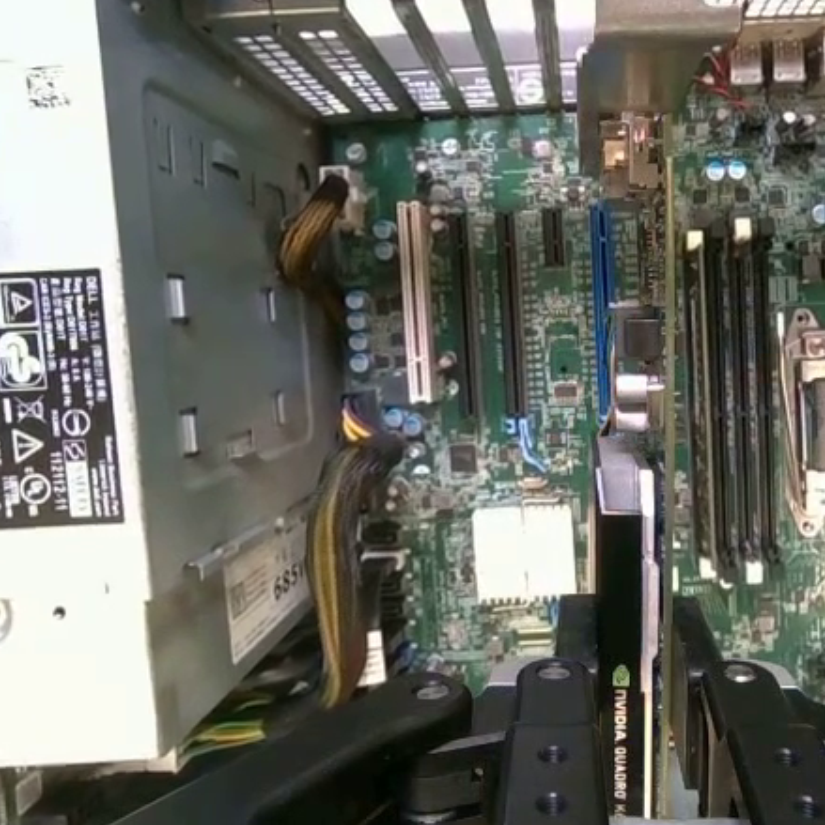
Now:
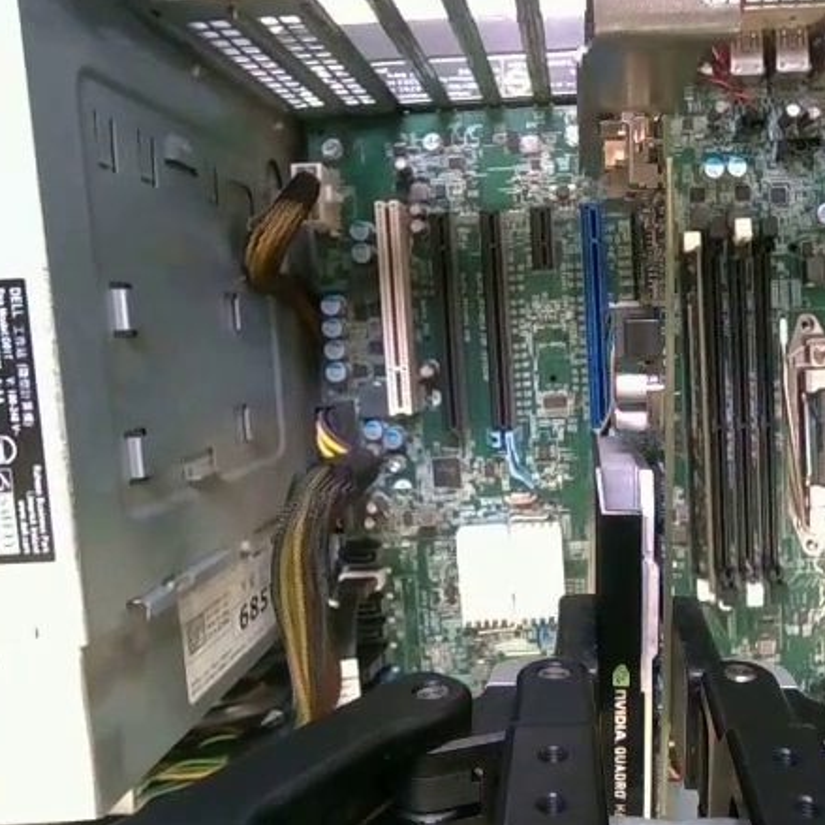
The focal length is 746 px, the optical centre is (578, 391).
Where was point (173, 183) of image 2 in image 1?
[219, 184]
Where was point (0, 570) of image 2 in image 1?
[74, 531]
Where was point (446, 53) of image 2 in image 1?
[465, 63]
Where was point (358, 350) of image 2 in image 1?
[379, 342]
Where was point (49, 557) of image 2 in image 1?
[119, 519]
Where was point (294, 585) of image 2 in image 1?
[326, 557]
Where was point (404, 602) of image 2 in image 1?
[423, 581]
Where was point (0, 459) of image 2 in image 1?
[76, 431]
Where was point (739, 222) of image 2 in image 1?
[739, 222]
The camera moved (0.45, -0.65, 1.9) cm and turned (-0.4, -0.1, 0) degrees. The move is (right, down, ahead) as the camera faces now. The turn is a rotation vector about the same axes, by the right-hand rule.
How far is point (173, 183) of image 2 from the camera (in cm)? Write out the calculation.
In image 1: (219, 184)
Lens distortion: small
With the camera's turn undone = (219, 184) rotated by (0.4, 0.1, 0) degrees = (220, 179)
Shift in x = 220 - 173 = 47 px
Pixels from centre = 220 - 578 = -358 px
Depth = (focal length × move right - pixels from centre × move ahead) / shift = (746 × 0.45 - (-358) × 1.9) / 47 = (335.7 - (-680.2)) / 47 = 1015.9 / 47 = 21.6 cm
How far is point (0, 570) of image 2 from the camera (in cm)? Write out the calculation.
In image 1: (74, 531)
Lens distortion: small
With the camera's turn undone = (74, 531) rotated by (0.4, 0.1, 0) degrees = (77, 525)
Shift in x = 77 - 0 = 77 px
Pixels from centre = 77 - 578 = -501 px
Depth = (focal length × move right - pixels from centre × move ahead) / shift = (746 × 0.45 - (-501) × 1.9) / 77 = (335.7 - (-951.9)) / 77 = 1287.6 / 77 = 16.7 cm
